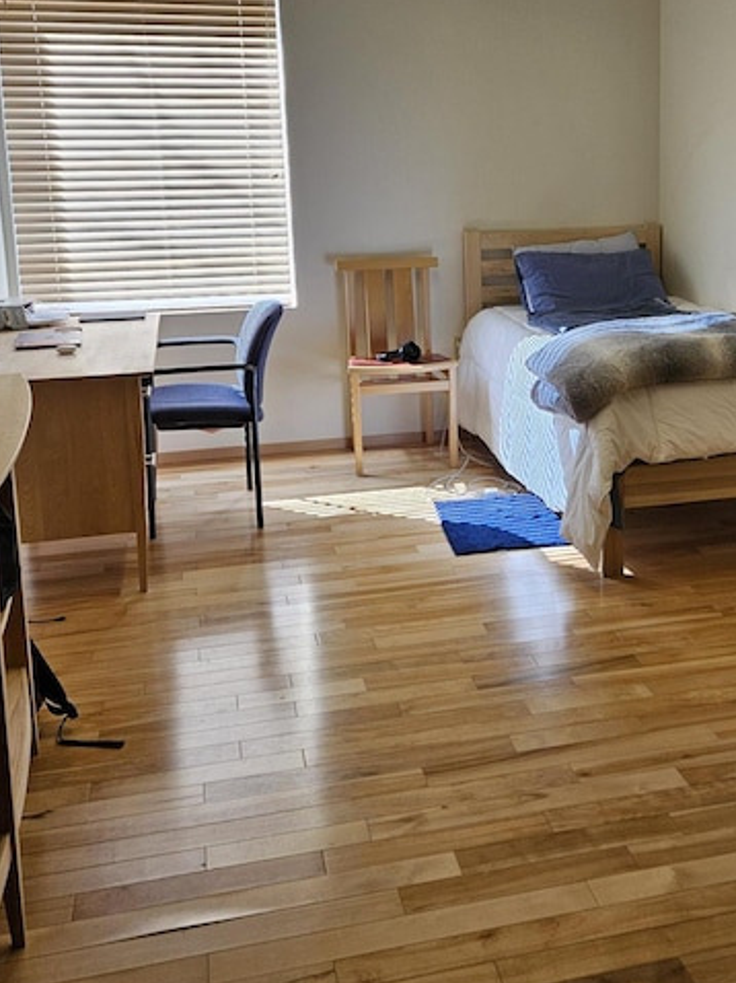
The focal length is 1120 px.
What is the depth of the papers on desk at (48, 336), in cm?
396.9
